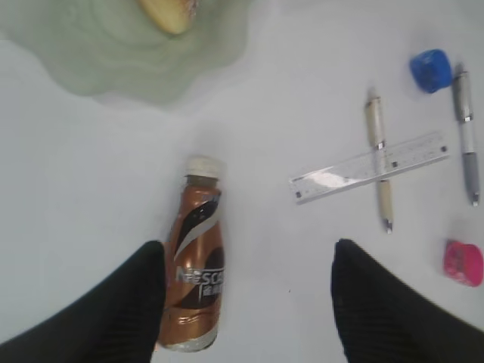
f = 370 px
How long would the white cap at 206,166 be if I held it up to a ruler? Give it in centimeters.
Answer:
3
